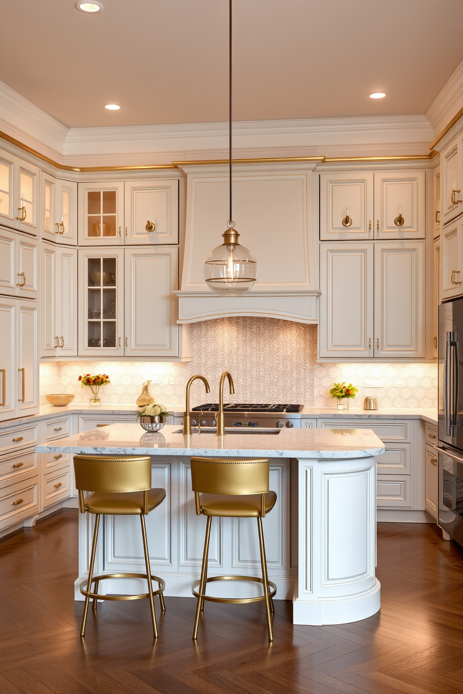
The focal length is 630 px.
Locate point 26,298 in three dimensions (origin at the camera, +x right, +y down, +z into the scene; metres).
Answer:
(-1.71, -0.40, 5.31)

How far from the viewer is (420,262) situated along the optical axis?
565 cm

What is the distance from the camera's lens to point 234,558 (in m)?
3.73

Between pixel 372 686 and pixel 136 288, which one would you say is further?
pixel 136 288

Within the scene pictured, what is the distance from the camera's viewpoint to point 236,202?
18.8 ft

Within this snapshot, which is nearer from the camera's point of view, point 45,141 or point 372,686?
point 372,686

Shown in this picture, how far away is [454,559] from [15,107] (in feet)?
15.9

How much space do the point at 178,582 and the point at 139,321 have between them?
9.23 feet

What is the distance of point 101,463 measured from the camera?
3.27 m

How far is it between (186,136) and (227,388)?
242 centimetres

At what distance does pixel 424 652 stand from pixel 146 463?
5.39ft

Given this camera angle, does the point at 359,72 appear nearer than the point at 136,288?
Yes

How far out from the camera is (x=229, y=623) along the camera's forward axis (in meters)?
3.41

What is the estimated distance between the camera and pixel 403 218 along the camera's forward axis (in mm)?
5660

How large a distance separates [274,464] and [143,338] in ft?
8.53

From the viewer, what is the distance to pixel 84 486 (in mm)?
3320

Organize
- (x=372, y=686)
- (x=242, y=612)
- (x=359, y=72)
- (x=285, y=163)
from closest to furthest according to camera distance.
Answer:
(x=372, y=686) < (x=242, y=612) < (x=359, y=72) < (x=285, y=163)

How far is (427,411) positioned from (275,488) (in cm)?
247

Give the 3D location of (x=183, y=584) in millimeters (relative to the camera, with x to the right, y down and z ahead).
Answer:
(-286, 1417, 3785)

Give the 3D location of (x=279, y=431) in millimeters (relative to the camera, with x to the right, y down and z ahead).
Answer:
(310, 543, 4066)

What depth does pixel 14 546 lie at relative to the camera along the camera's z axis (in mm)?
4738

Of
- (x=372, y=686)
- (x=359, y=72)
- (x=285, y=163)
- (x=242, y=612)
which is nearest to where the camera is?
(x=372, y=686)

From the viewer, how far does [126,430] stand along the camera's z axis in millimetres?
4117
